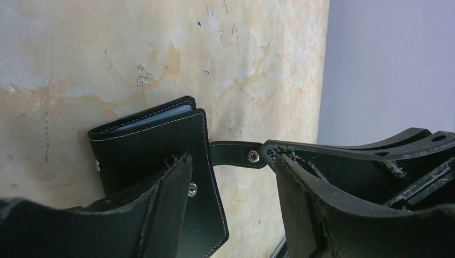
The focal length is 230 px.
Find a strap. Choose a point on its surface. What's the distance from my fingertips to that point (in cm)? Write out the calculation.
Where the fingertips would meet: at (231, 159), depth ~ 14.9 cm
Strap: at (229, 151), depth ~ 18.2 cm
Ahead = object depth - fingertip depth = 18.2 - 14.9 = 3.3 cm
Right of the fingertips ~ -0.1 cm
Down from the fingertips ~ -0.1 cm
Total distance = sqrt(ahead**2 + right**2 + down**2) = sqrt(3.3**2 + (-0.1)**2 + (-0.1)**2) = 3.3 cm
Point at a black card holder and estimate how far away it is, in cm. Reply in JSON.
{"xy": [136, 147], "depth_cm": 12.3}
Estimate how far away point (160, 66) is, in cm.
14.2
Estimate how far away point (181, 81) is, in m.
0.158
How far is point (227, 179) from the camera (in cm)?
22.5
